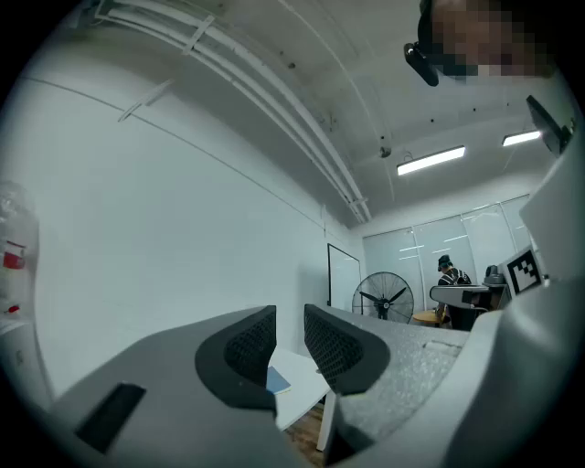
the surface at 355,218 distance to camera	3.43 m
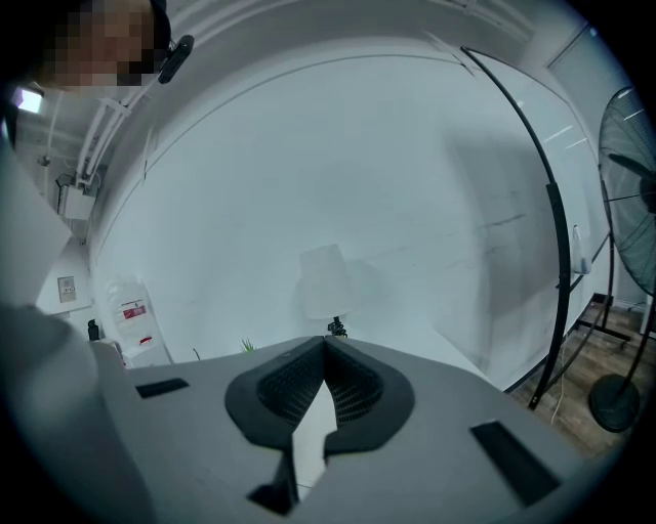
the surface at 234,245 distance to camera	0.58 m
